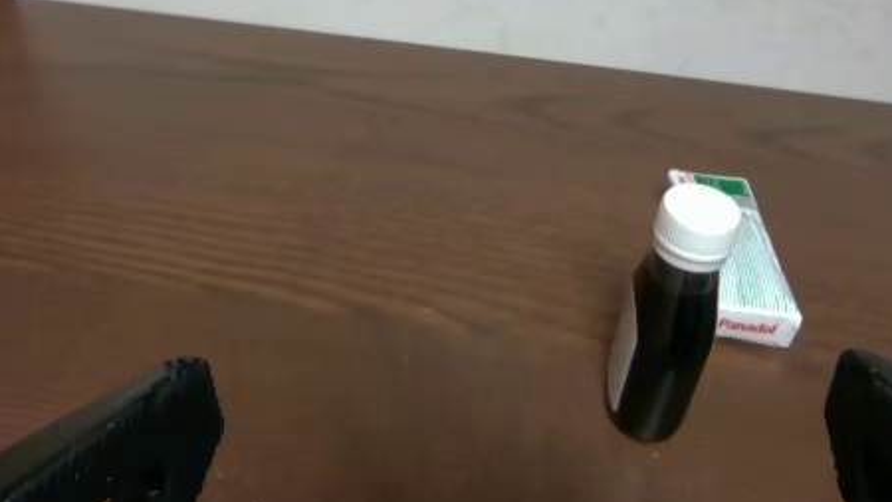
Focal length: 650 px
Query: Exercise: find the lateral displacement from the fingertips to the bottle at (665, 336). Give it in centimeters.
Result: Estimate: 6.0 centimeters right.
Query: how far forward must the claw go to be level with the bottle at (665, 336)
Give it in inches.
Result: The bottle at (665, 336): 4.8 inches.
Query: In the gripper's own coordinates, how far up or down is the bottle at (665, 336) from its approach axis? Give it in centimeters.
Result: It's 9.8 centimeters down.
